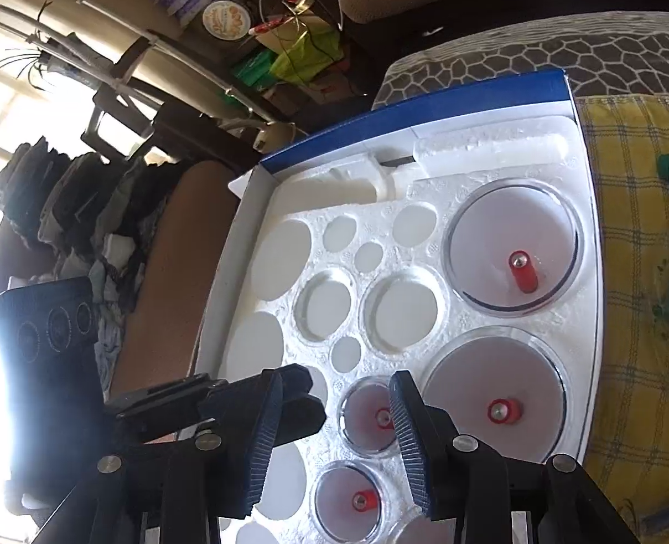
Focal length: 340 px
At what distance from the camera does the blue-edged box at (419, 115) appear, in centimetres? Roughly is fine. about 21 centimetres
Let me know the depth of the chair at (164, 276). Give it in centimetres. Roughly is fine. about 68 centimetres
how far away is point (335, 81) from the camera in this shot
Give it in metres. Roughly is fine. about 1.15 metres
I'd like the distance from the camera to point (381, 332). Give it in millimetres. about 185 millimetres
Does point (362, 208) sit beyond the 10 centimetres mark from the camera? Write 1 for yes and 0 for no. 1
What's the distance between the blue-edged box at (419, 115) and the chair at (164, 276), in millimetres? about 649 millimetres
